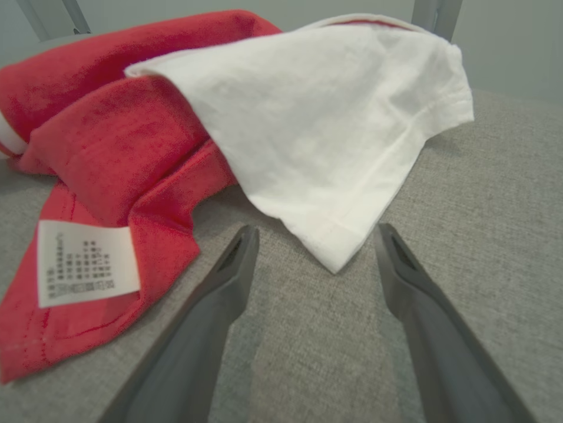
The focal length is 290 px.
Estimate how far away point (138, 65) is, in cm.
10.4
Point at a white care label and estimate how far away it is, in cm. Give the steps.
Location: (85, 264)
Edges: (85, 225), (89, 301)
Apparent size = sqrt((89 - 85)^2 + (301 - 225)^2) = 76 px
Physical size ≈ 2.6 cm
Depth = focal length * physical size / apparent size = 290 * 2.6 / 76 = 9.9 cm
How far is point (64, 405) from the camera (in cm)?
9.3
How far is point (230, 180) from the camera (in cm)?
12.6
